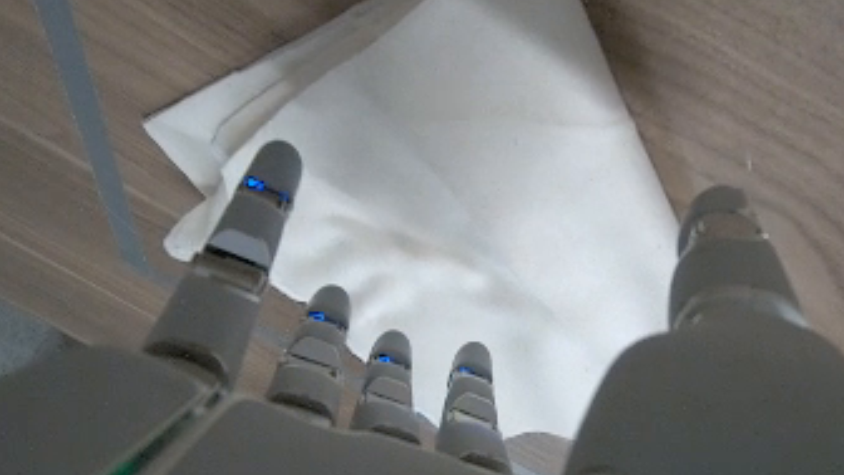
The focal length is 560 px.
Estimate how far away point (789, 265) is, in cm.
19.9
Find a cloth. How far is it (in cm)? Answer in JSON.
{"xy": [486, 224], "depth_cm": 20.7}
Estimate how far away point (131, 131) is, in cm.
27.6
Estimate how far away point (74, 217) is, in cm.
36.9
